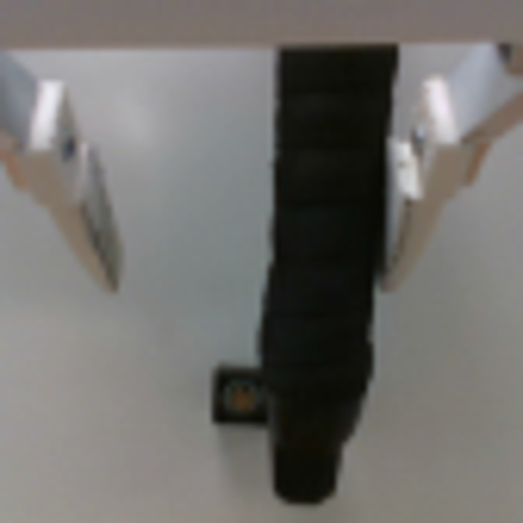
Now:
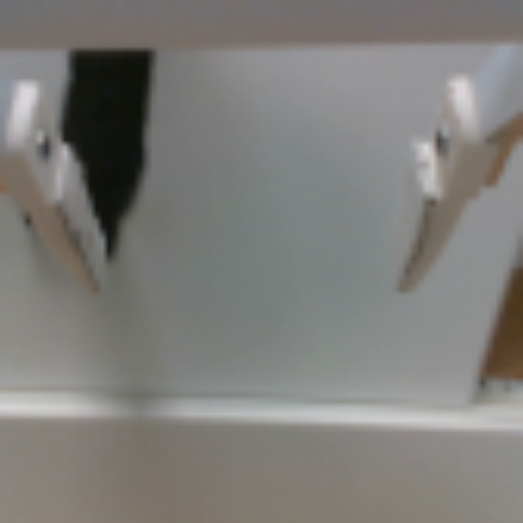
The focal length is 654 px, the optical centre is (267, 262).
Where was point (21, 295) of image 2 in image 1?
[202, 502]
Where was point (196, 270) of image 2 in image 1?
[422, 466]
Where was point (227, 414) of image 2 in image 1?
out of view
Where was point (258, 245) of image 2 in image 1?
[507, 430]
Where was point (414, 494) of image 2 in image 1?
out of view
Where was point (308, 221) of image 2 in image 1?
out of view
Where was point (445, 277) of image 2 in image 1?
out of view
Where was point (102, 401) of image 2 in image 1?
out of view
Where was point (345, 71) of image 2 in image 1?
out of view
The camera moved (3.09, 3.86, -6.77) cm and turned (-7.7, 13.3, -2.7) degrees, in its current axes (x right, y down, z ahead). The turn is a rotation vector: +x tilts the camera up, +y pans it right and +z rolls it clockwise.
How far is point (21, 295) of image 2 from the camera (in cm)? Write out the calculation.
In image 1: (202, 502)
Lens distortion: small
Corrected for the turn = (202, 502) rotated by (7.7, -13.3, 2.7) degrees = (38, 409)
Disparity in y = 409 - 295 = 114 px
Pixels from centre = 409 - 262 = 147 px
Depth = (focal length * move down - pixels from centre * move ahead) / disparity = (654 * 3.86 - 147 * (-6.77)) / 114 = (2524.44 - (-995.19)) / 114 = 3519.63 / 114 = 30.9 cm
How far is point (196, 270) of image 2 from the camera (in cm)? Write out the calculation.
In image 1: (422, 466)
Lens distortion: small
Corrected for the turn = (422, 466) rotated by (7.7, -13.3, 2.7) degrees = (258, 372)
Disparity in y = 372 - 270 = 102 px
Pixels from centre = 372 - 262 = 110 px
Depth = (focal length * move down - pixels from centre * move ahead) / disparity = (654 * 3.86 - 110 * (-6.77)) / 102 = (2524.44 - (-744.7)) / 102 = 3269.14 / 102 = 32.1 cm
